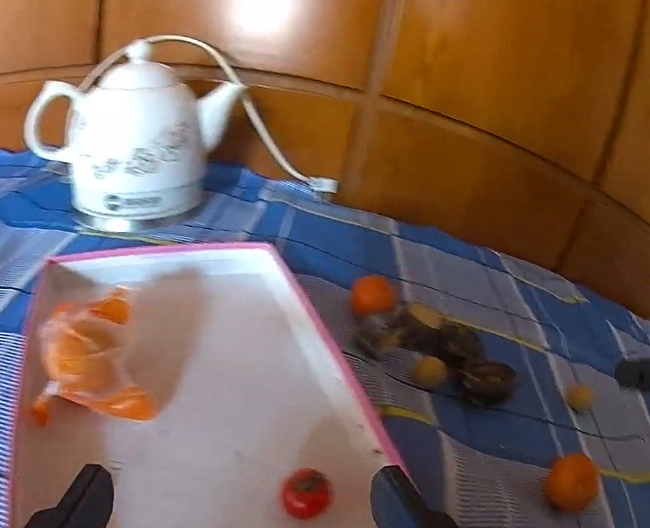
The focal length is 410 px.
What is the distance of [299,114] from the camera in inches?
21.29

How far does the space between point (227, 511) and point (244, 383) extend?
3.47 inches

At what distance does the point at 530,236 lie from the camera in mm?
611

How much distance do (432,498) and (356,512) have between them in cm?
5.0

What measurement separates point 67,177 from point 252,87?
0.271m

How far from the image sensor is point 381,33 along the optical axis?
0.484 meters

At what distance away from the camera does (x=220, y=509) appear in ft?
0.551

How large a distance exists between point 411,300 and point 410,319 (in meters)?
0.076

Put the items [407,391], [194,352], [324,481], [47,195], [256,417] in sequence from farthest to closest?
[47,195]
[407,391]
[194,352]
[256,417]
[324,481]

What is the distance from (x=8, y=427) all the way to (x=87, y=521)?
0.161 meters

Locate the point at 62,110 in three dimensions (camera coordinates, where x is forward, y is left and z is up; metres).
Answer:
(0.521, 0.385, 0.268)

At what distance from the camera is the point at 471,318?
0.406 m

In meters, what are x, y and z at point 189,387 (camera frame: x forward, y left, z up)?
(0.231, 0.081, -0.074)

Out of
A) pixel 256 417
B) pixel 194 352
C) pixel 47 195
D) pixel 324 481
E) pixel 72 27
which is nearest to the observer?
pixel 324 481

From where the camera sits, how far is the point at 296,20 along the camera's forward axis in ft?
1.561

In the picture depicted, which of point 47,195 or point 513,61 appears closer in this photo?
point 47,195

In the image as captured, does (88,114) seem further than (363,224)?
No

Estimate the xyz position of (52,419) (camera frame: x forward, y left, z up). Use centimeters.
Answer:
(17.6, 14.7, -8.0)

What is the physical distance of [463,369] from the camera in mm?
308

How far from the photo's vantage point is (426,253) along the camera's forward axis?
1.652ft

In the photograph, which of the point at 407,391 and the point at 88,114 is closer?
the point at 407,391

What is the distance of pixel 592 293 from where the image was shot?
61.3cm

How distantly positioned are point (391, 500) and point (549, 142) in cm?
60.7
